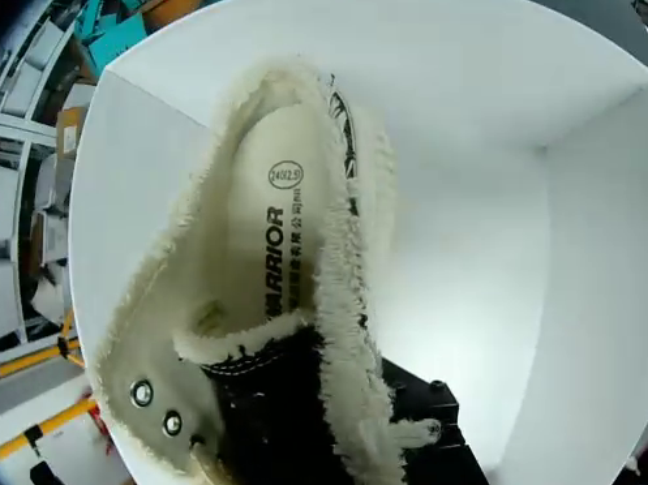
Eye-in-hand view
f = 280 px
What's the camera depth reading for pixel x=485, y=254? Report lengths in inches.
Maybe 7.1 inches.
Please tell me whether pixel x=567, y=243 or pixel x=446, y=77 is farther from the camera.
My answer is pixel x=567, y=243.
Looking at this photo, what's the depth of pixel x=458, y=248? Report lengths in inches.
The depth is 7.3 inches.
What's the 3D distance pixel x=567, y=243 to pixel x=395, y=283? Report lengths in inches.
They're about 5.6 inches apart.
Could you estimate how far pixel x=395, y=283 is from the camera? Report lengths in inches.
Pixel x=395, y=283 sits about 7.6 inches away.
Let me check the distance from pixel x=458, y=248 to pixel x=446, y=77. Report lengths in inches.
That's roughly 4.7 inches.
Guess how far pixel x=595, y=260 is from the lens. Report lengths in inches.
Estimated at 4.6 inches.
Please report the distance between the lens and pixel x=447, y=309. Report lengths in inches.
It's about 7.3 inches away.
